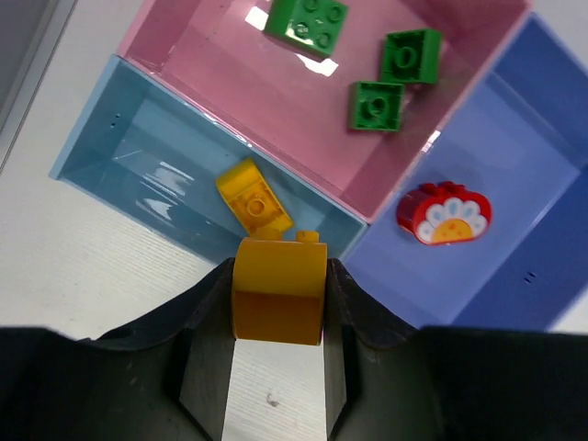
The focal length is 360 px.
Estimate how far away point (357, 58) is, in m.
0.255
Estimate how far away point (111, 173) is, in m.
0.239
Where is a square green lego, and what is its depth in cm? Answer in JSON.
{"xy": [374, 101], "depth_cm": 24.8}
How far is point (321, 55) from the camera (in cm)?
24.1
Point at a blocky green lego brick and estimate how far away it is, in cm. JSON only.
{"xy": [411, 50], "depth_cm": 23.3}
